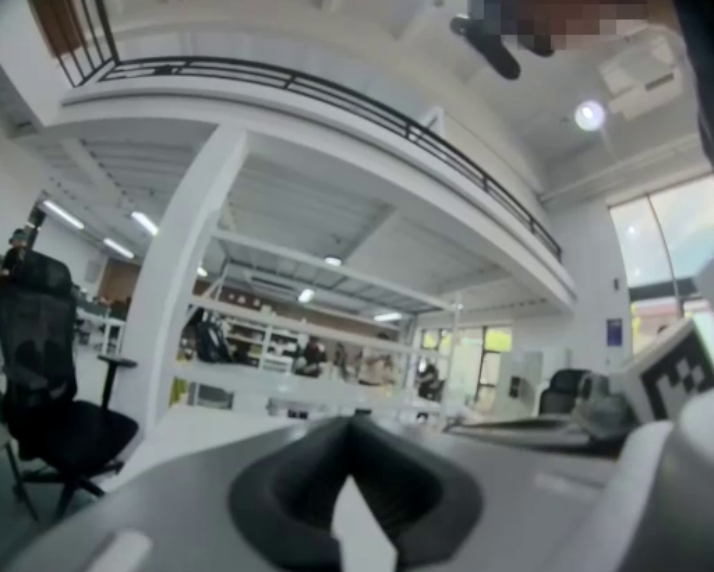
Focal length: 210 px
Estimate how far point 149,313 lies from point 487,201 in the physical scene. (Unit: m) Leave out the unit.
2.75
Estimate how far point 459,170 lies from point 156,223 in the physical scene. (Unit: m) Leave out the unit.
4.82
Estimate how far point 409,403 lies from point 520,283 in the physical scene. (Unit: m) Leave out the unit.
3.09
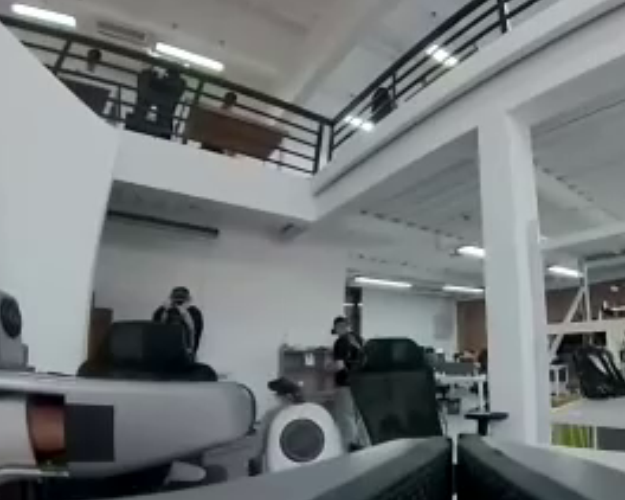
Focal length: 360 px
Estimate how far point 308,422 lies from point 443,162 in the physical scene. (Unit: m) Leave out the unit.
1.84
Estimate how far point 259,370 lies from point 316,332 in the physical scene. (Unit: m) Leave out the unit.
0.88
Estimate how far point 176,375 lies from point 174,363 in the physical scene. (Unit: m) Leave out the unit.
0.04
